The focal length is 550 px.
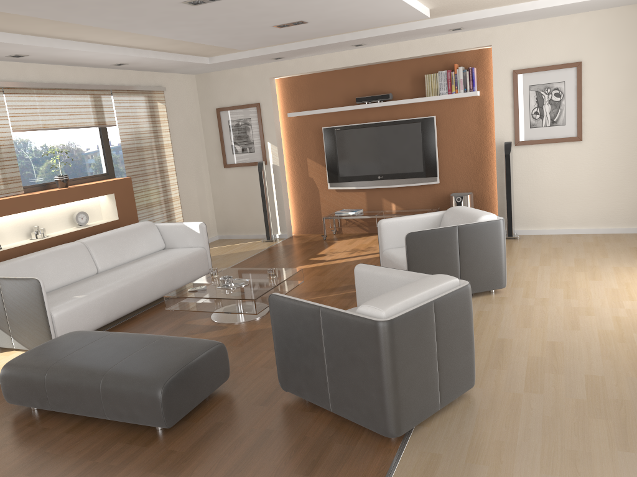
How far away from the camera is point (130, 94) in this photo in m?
6.94

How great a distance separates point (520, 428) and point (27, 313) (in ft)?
12.1

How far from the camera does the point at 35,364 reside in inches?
133

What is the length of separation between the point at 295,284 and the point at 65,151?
116 inches

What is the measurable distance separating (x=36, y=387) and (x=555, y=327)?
137 inches

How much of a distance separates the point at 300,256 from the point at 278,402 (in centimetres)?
376

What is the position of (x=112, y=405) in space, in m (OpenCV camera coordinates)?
(-1.15, 0.93, 3.08)

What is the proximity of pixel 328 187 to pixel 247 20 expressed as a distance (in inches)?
141

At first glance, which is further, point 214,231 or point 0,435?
point 214,231

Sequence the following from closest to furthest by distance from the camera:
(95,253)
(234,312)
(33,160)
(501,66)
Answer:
(234,312) → (95,253) → (33,160) → (501,66)

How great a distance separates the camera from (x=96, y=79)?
254 inches

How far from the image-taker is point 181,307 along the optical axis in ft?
15.6

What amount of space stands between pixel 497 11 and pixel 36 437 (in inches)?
219

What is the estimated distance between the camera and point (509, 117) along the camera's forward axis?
21.8ft

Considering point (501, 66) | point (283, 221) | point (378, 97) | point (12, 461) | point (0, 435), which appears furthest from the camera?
point (283, 221)

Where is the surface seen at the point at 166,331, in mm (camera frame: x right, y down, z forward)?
(-1296, 798, 4701)

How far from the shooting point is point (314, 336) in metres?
2.97

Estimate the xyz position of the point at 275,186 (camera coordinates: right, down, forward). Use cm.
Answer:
(-63, -76, 810)

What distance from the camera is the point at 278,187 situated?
8077mm

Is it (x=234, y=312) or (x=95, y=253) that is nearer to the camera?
(x=234, y=312)

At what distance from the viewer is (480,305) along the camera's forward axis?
4.56 meters

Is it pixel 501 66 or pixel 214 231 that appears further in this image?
pixel 214 231

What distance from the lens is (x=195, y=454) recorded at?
9.28 feet
